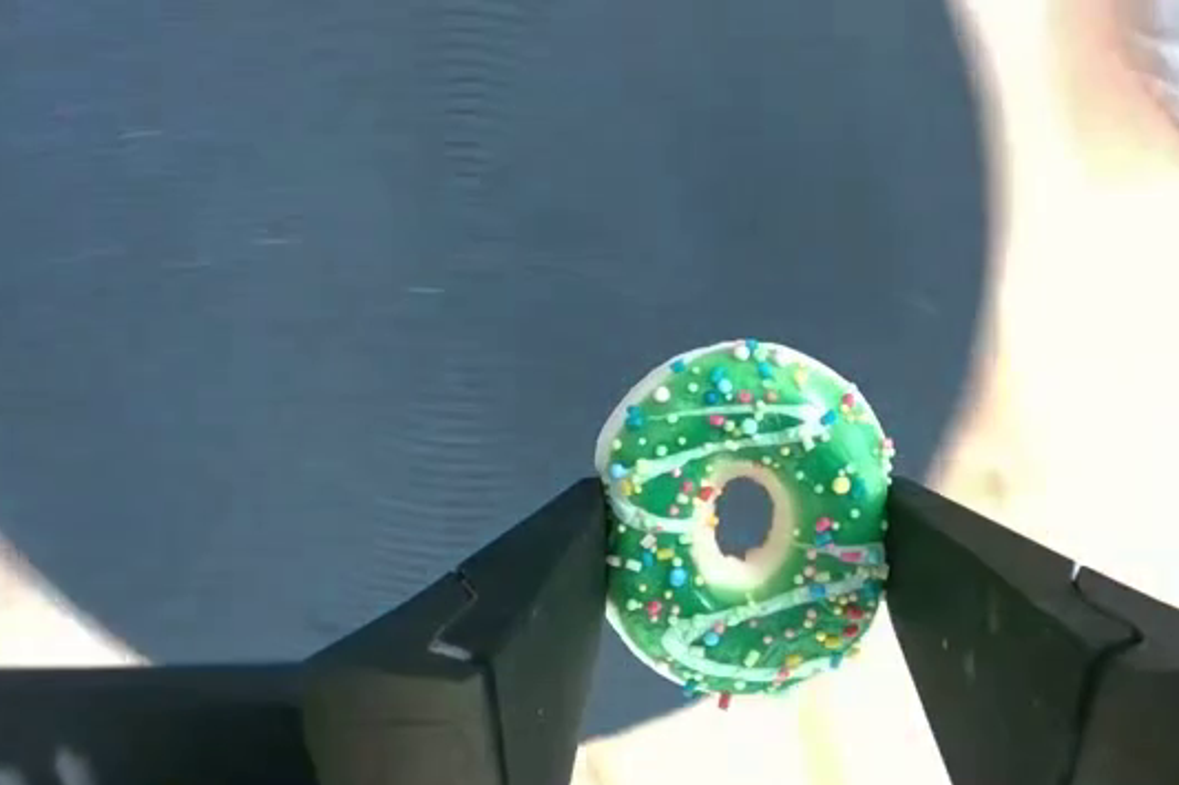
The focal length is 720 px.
Input: What's the camera depth reading for the green frosted donut (mm)?
Output: 97 millimetres
Input: gripper aperture needed for the green frosted donut (mm)?
Output: 37 millimetres
